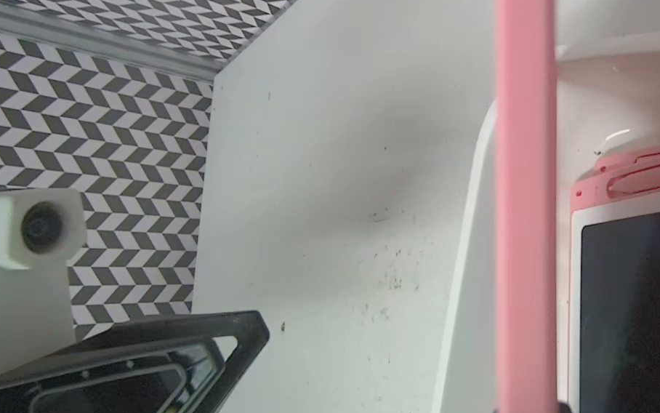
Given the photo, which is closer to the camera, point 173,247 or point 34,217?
point 34,217

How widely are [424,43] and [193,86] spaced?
1.958ft

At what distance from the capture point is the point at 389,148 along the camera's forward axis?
0.404m

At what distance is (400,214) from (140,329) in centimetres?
19.6

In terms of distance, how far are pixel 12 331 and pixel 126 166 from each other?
638 mm

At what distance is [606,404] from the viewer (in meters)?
0.171

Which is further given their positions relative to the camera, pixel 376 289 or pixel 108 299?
pixel 108 299

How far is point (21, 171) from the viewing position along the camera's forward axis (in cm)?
80.8

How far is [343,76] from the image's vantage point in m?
0.487

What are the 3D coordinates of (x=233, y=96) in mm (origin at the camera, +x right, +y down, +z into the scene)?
(-129, -151, 766)

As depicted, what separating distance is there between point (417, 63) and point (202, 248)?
1.632 feet

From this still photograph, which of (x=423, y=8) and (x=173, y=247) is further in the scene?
(x=173, y=247)

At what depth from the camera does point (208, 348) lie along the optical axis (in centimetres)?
23.0

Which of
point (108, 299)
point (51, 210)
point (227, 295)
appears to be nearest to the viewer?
point (51, 210)

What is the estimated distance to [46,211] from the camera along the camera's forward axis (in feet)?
0.857

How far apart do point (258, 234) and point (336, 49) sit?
0.738 ft

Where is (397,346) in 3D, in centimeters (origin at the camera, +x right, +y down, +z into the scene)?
(5.1, 9.3, 36.6)

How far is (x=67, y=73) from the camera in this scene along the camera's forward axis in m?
0.834

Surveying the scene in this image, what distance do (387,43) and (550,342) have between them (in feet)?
1.323

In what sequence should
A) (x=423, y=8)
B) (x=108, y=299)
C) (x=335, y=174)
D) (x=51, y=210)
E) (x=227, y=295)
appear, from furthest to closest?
(x=108, y=299) → (x=227, y=295) → (x=335, y=174) → (x=423, y=8) → (x=51, y=210)

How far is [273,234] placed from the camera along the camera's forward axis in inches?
22.79

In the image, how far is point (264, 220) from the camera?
0.609 meters

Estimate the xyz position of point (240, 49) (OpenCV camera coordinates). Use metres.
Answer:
(-0.128, -0.230, 0.808)
